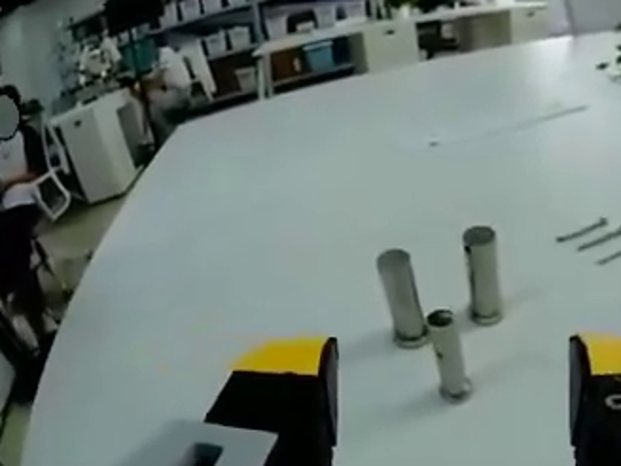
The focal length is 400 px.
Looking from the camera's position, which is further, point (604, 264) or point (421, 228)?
point (421, 228)

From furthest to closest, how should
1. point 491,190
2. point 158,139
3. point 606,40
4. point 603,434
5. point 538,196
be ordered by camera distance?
point 158,139
point 606,40
point 491,190
point 538,196
point 603,434

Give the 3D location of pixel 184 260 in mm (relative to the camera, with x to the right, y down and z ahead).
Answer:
(-135, 32, 412)

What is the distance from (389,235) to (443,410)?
181 mm

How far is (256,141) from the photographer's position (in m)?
0.707

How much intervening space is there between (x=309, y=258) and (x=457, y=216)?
0.451 ft

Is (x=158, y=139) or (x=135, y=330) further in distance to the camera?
(x=158, y=139)

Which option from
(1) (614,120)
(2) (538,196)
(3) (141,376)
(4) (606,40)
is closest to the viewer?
(3) (141,376)

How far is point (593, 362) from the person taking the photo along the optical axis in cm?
7.6

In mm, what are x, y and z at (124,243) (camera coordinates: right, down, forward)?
(-250, 23, 489)

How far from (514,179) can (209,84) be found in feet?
14.210

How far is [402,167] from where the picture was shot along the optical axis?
459 millimetres

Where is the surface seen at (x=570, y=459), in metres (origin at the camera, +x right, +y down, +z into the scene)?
(0.110, 0.117, 0.141)

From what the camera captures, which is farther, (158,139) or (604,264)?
(158,139)

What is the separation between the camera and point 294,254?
0.367 meters

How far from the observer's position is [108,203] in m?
3.203

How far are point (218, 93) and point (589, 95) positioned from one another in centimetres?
486.3

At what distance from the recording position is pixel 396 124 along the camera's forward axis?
0.599 metres

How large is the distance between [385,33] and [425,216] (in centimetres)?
261.4

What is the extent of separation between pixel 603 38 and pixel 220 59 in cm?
476.0

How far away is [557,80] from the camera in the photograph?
608mm

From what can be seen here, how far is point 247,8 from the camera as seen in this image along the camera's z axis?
455.9cm

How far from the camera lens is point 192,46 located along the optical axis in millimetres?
4472
